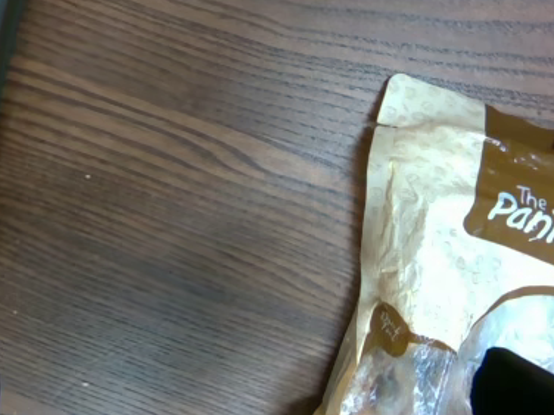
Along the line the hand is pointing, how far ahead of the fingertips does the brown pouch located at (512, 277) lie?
Around 0.096 metres.
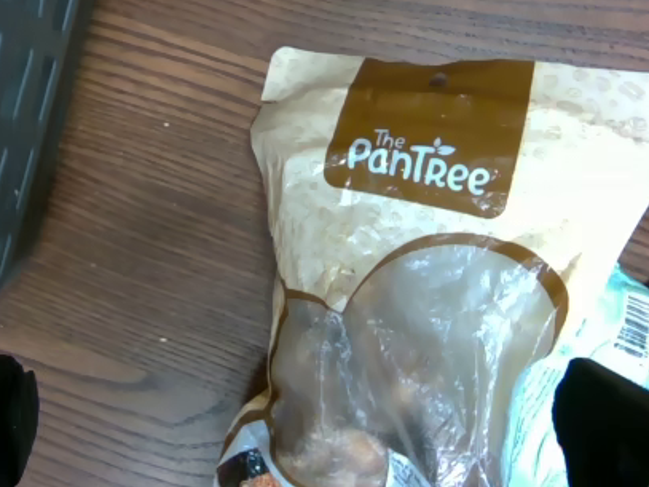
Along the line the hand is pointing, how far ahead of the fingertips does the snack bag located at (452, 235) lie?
Around 0.099 metres.
